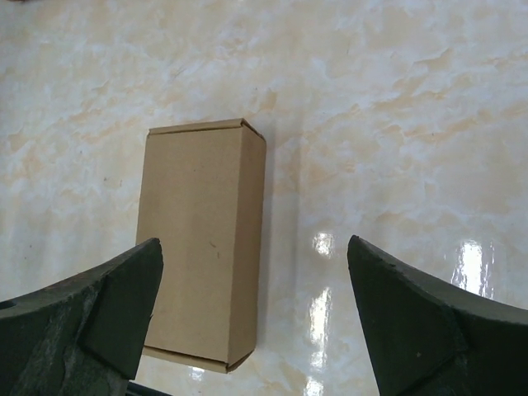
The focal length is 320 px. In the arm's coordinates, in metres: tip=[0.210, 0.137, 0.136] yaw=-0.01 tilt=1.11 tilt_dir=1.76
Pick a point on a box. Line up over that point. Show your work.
Box: pixel (202, 186)
Where the gripper would land: (314, 254)
Offset right in the picture ≈ -0.074 m
Offset up in the picture ≈ 0.051 m
Picture right, in the arm's axes = (cos(yaw), sin(yaw)) = (cos(-0.01), sin(-0.01)) = (1.000, -0.010)
Picture up, in the arm's axes = (-sin(yaw), cos(yaw)) = (0.010, 1.000)
Move = offset right · picture right + offset up · picture up = -0.074 · (1.000, -0.010) + 0.051 · (0.010, 1.000) = (-0.073, 0.052) m
Goal = tip + move = (0.210, 0.137) + (-0.073, 0.052) = (0.137, 0.189) m
Distance to move = √((-0.073)² + 0.052²) = 0.090 m
Lined up already (within 0.02 m)? 0.090 ≥ 0.02, so no
